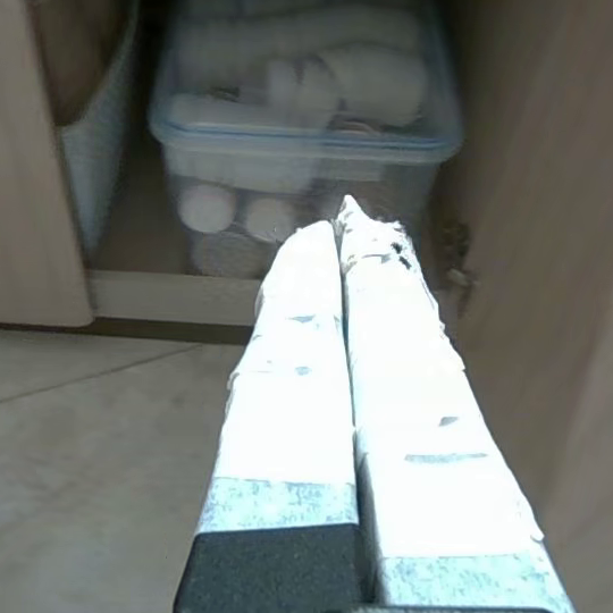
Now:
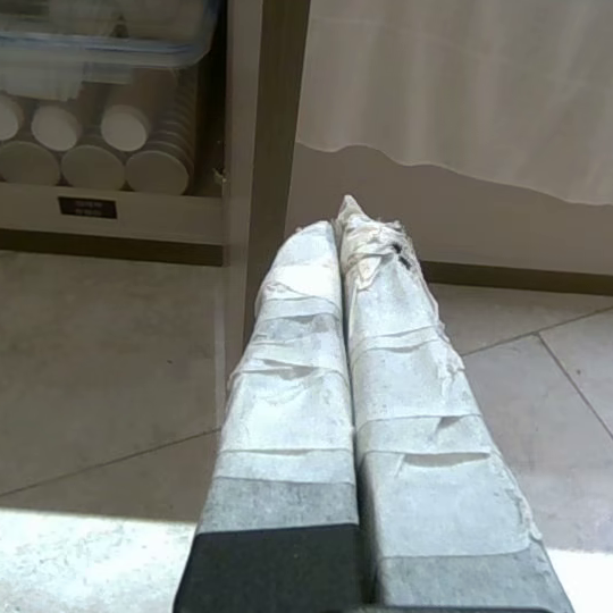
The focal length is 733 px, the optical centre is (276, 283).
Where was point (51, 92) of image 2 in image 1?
[277, 185]
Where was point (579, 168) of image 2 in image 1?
out of view
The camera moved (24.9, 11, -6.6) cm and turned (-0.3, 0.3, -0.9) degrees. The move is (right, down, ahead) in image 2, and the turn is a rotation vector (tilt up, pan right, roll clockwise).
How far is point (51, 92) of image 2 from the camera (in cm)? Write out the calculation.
Match in image 1: (277, 185)
Lens distortion: small
With the camera's turn undone = (277, 185) rotated by (0.3, -0.3, 0.9) degrees = (275, 181)
Disparity in x = 275 - 51 = 224 px
Pixels from centre = 275 - 276 = -1 px
Depth = (focal length * move right - pixels from centre * move ahead) / disparity = (733 * 24.9 - (-1) * (-6.6)) / 224 = (18251.7 - 6.6) / 224 = 18245.1 / 224 = 81.5 cm
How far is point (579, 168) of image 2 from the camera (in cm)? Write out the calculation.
Match in image 1: out of view, so can't triangulate
Depth ≈ 78.4 cm
